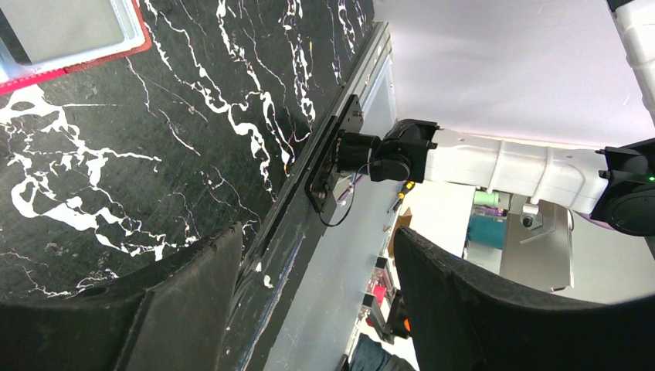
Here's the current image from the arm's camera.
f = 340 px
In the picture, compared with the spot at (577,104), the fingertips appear lower.
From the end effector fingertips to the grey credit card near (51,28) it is 0.16 m.
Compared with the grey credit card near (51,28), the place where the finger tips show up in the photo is lower.
